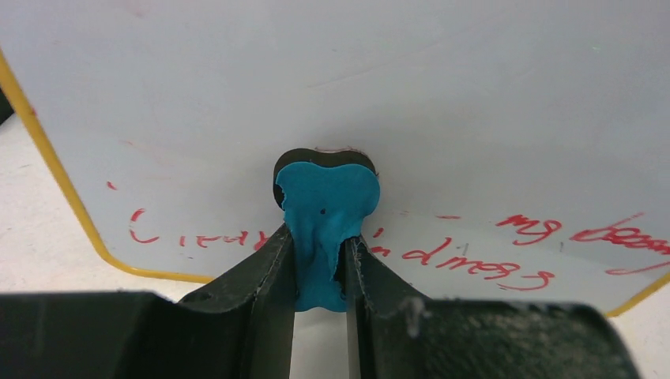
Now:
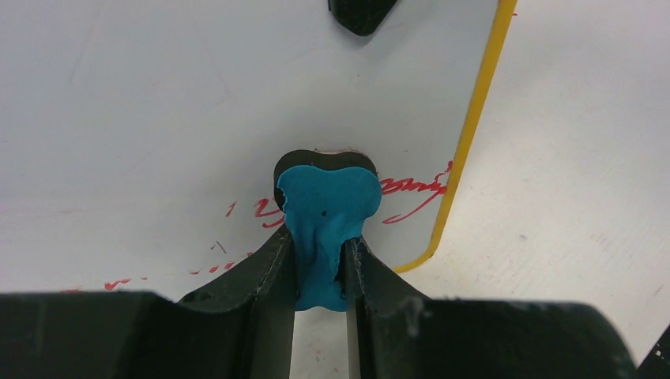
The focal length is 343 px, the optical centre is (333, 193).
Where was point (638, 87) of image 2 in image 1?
out of view
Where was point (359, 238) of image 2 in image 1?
on the gripper
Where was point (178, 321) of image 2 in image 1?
on the gripper
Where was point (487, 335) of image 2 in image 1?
on the gripper
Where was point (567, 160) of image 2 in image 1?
out of view
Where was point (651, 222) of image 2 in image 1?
out of view
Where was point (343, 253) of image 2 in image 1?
on the gripper
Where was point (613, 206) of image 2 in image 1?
out of view
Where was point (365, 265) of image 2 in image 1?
on the gripper
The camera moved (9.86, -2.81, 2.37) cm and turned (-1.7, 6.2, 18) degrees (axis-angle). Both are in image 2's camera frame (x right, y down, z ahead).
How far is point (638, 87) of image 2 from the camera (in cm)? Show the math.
In image 1: out of view, so can't triangulate
Estimated depth ≈ 27.8 cm
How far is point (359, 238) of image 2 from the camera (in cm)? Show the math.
In image 1: it moves with the camera, so can't triangulate
Estimated depth ≈ 12.4 cm
